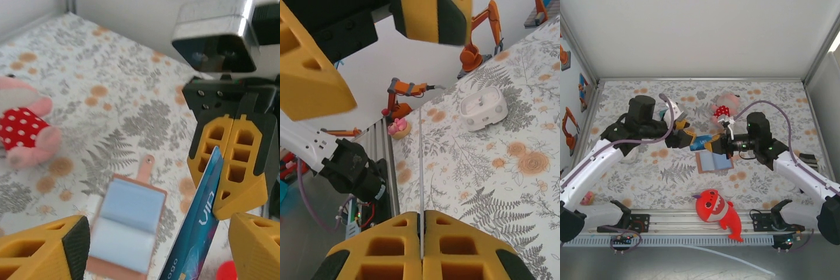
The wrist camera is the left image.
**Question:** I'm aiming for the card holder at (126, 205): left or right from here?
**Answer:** left

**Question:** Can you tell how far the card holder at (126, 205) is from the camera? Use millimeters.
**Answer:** 375

